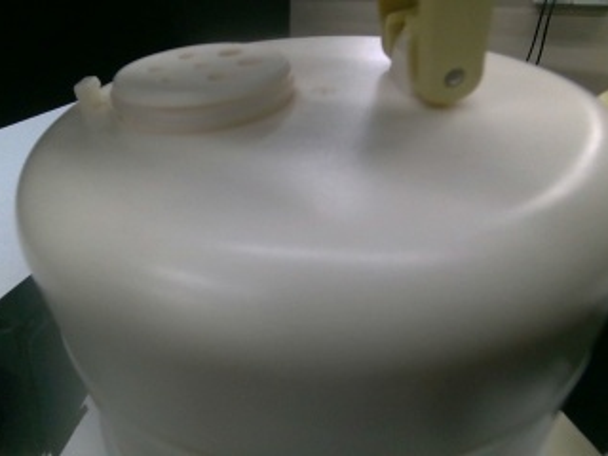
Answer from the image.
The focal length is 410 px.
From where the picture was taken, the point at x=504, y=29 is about 115.5 centimetres away.
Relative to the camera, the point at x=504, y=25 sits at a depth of 115.0 centimetres.
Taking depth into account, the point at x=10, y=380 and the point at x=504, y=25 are 135.9 centimetres apart.
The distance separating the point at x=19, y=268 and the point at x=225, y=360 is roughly 20.6 centimetres.
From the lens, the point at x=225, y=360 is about 4.4 centimetres away.
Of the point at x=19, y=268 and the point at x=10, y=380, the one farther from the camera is the point at x=19, y=268.
